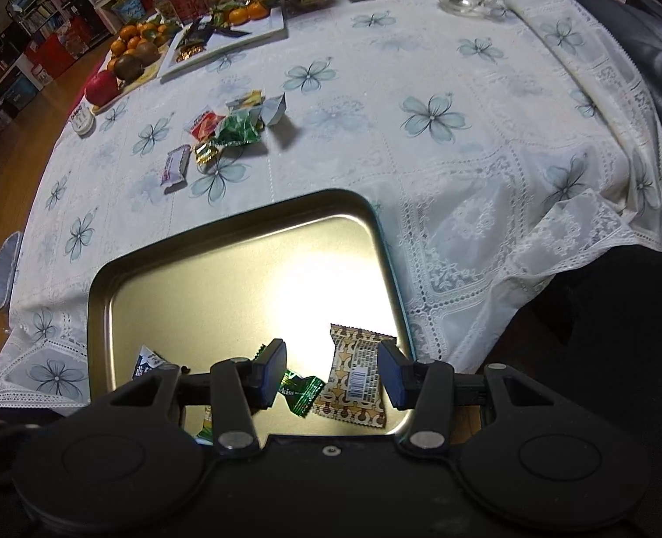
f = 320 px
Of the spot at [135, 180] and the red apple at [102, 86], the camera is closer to the spot at [135, 180].
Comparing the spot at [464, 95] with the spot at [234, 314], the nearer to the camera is the spot at [234, 314].
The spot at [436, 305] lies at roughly 0.272 m from the camera.
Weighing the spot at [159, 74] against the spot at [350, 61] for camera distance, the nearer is the spot at [350, 61].
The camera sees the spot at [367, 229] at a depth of 0.278 m.
